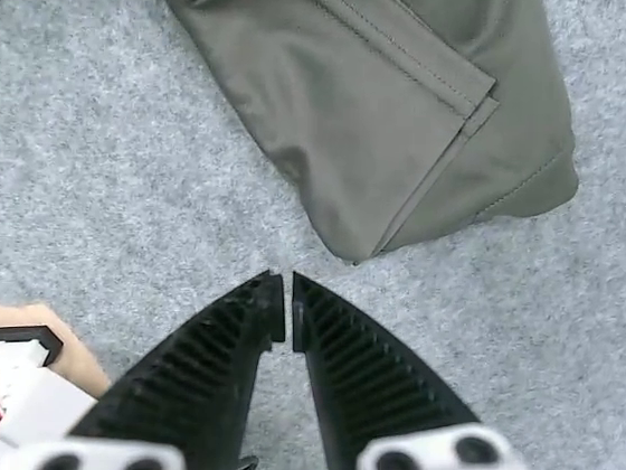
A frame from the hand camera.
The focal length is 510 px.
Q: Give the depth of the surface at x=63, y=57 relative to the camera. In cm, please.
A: ~20.5 centimetres
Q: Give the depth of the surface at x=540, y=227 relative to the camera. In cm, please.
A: ~24.8 centimetres
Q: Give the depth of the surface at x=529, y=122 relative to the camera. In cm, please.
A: ~22.5 centimetres
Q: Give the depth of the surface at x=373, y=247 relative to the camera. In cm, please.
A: ~24.6 centimetres
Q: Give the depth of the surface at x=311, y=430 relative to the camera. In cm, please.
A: ~28.7 centimetres
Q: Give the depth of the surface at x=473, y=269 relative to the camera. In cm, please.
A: ~25.4 centimetres
